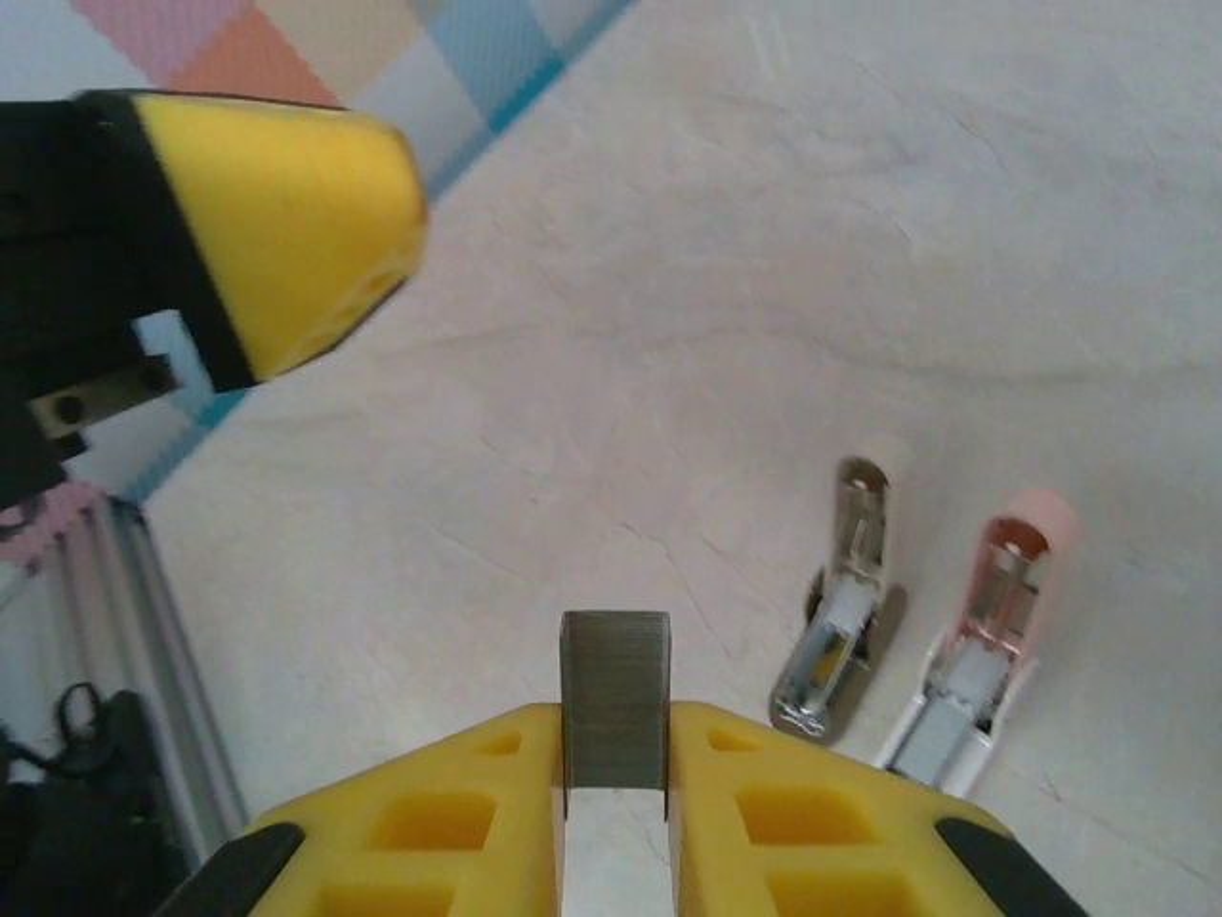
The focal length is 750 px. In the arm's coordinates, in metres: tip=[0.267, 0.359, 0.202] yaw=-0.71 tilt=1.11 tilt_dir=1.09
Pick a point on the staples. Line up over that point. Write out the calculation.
Staples: pixel (613, 698)
Going straight down, the gripper lands at: (614, 744)
Error right in the picture ≈ 0.002 m
Error up in the picture ≈ 0.004 m
Picture right, in the arm's axes = (cos(yaw), sin(yaw)) = (cos(-0.71), sin(-0.71)) = (0.758, -0.652)
Picture up, in the arm's axes = (-sin(yaw), cos(yaw)) = (0.652, 0.758)
Move = error right · picture right + error up · picture up = 0.002 · (0.758, -0.652) + 0.004 · (0.652, 0.758) = (0.004, 0.002) m
Target = tip + move = (0.267, 0.359) + (0.004, 0.002) = (0.271, 0.361) m
Length of the move = √(0.004² + 0.002²) = 0.004 m
Lined up already (within 0.02 m)? 0.004 < 0.02, so yes
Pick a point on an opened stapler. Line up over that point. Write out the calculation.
Opened stapler: pixel (841, 602)
Going straight down, the gripper lands at: (614, 744)
Error right in the picture ≈ 0.011 m
Error up in the picture ≈ 0.084 m
Picture right, in the arm's axes = (cos(yaw), sin(yaw)) = (cos(-0.71), sin(-0.71)) = (0.758, -0.652)
Picture up, in the arm's axes = (-sin(yaw), cos(yaw)) = (0.652, 0.758)
Move = error right · picture right + error up · picture up = 0.011 · (0.758, -0.652) + 0.084 · (0.652, 0.758) = (0.063, 0.057) m
Target = tip + move = (0.267, 0.359) + (0.063, 0.057) = (0.330, 0.416) m
Length of the move = √(0.063² + 0.057²) = 0.085 m
Lined up already (within 0.02 m)? 0.085 ≥ 0.02, so no
